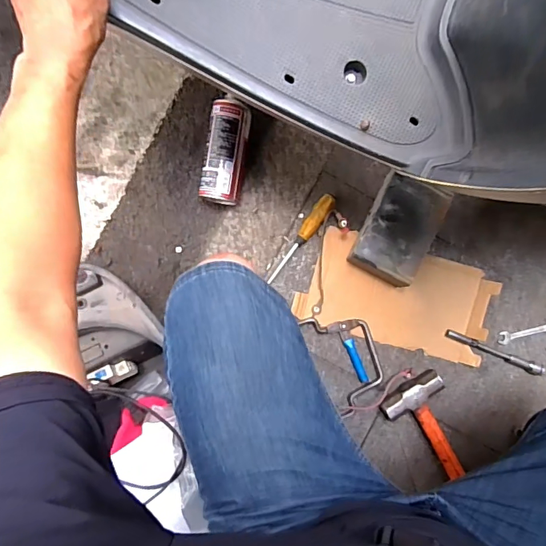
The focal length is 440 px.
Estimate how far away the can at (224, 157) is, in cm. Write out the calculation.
Endpoints: (232, 97), (215, 203)
Actual size: about 18.2 cm
Size in the image = sqrt((232 - 215)^2 + (203 - 97)^2) = 107 px
Depth = focal length * actual size / size in the image = 440 * 18.2 / 107 = 74.8 cm
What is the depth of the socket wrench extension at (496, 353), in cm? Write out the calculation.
Endpoints: (445, 333), (544, 373)
Actual size: about 20.1 cm
Size in the image = sqrt((544 - 445)^2 + (373 - 333)^2) = 107 px
Depth = focal length * actual size / size in the image = 440 * 20.1 / 107 = 82.7 cm
